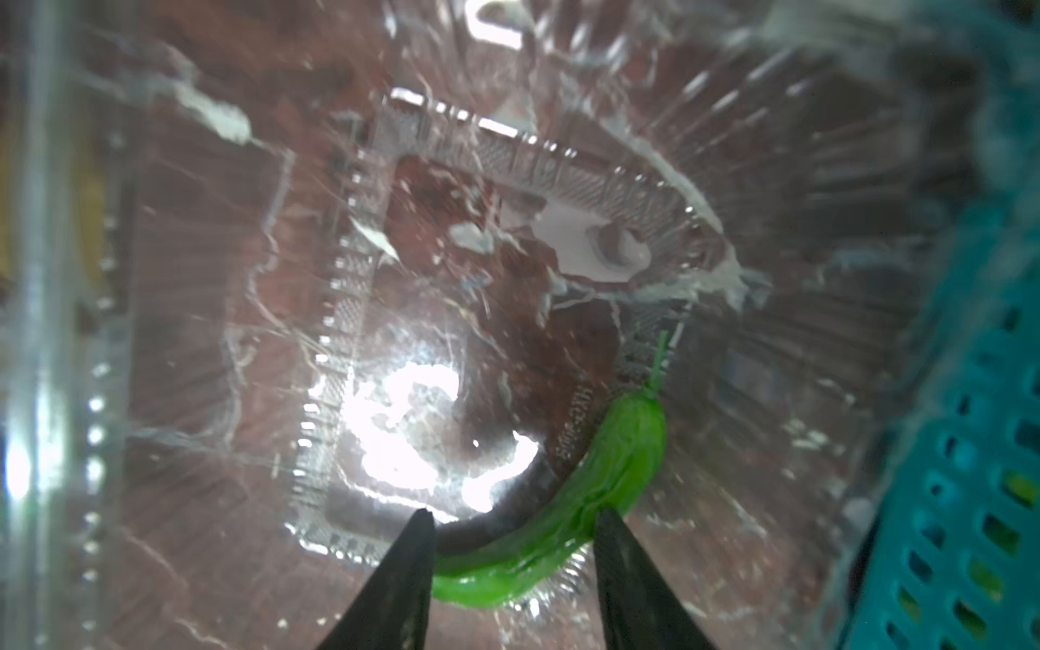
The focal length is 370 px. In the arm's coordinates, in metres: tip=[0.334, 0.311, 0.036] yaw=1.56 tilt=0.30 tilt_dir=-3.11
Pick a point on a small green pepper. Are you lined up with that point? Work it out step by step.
Small green pepper: at (485, 576)
Going straight down, the gripper lands at: (514, 476)
Offset right in the picture ≈ -0.008 m
Offset up in the picture ≈ -0.024 m
Picture right, in the arm's axes = (cos(yaw), sin(yaw)) = (cos(1.56), sin(1.56)) = (0.011, 1.000)
Picture up, in the arm's axes = (-sin(yaw), cos(yaw)) = (-1.000, 0.011)
Move = offset right × picture right + offset up × picture up = -0.008 × (0.011, 1.000) + (-0.024) × (-1.000, 0.011) = (0.024, -0.008) m
Target = tip + move = (0.334, 0.311) + (0.024, -0.008) = (0.358, 0.303) m
Length of the move = √(0.024² + (-0.008)²) = 0.025 m
Lined up (within 0.02 m)? 0.025 ≥ 0.02, so no
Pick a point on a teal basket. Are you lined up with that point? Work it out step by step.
Teal basket: at (933, 545)
Going straight down, the gripper lands at: (514, 476)
Offset right in the picture ≈ 0.116 m
Offset up in the picture ≈ -0.008 m
Picture right, in the arm's axes = (cos(yaw), sin(yaw)) = (cos(1.56), sin(1.56)) = (0.011, 1.000)
Picture up, in the arm's axes = (-sin(yaw), cos(yaw)) = (-1.000, 0.011)
Move = offset right × picture right + offset up × picture up = 0.116 × (0.011, 1.000) + (-0.008) × (-1.000, 0.011) = (0.009, 0.116) m
Target = tip + move = (0.334, 0.311) + (0.009, 0.116) = (0.343, 0.427) m
Length of the move = √(0.009² + 0.116²) = 0.116 m
Lined up (within 0.02 m)? 0.116 ≥ 0.02, so no
